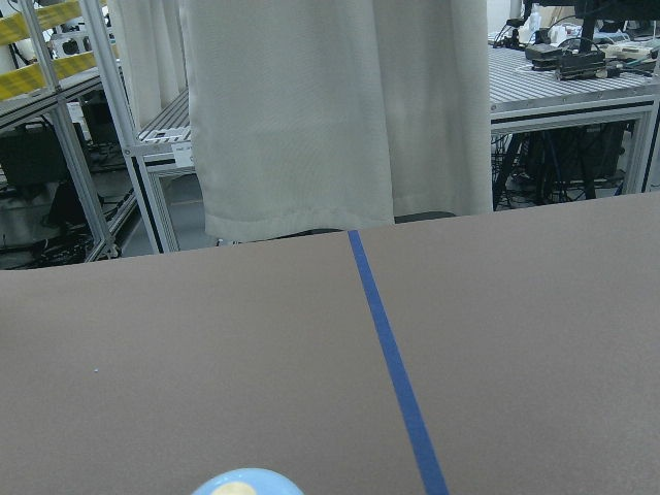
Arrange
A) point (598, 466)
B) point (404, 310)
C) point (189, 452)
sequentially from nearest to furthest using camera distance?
point (598, 466), point (189, 452), point (404, 310)

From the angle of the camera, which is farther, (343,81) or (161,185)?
(161,185)

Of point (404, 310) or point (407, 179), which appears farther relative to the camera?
point (407, 179)

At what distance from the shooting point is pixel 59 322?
1.263 ft

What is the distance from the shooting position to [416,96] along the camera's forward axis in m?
0.98

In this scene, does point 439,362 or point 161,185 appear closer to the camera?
point 439,362

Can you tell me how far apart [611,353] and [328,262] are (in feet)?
0.74

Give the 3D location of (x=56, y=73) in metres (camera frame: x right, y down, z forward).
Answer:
(-1.114, -0.716, 1.940)

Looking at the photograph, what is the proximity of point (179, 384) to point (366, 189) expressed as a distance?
75.0cm

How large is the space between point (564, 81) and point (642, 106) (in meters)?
0.18

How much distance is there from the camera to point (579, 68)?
3.746 ft

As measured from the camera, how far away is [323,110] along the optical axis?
96.4cm

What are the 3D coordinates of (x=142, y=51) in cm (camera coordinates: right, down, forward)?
(-45.6, -48.4, 116.4)

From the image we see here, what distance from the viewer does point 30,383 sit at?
1.053 ft

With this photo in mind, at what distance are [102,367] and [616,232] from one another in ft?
1.41

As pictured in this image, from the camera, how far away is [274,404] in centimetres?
28.1

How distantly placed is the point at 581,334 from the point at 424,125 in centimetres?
77.3

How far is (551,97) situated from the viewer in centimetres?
101.9

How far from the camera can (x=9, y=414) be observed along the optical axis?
296 millimetres

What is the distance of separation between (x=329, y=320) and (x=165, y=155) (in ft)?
2.55

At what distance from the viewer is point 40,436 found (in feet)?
0.91

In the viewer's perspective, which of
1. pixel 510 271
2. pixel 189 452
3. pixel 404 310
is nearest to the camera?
pixel 189 452

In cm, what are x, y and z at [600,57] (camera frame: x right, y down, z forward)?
(64.0, -45.5, 112.7)
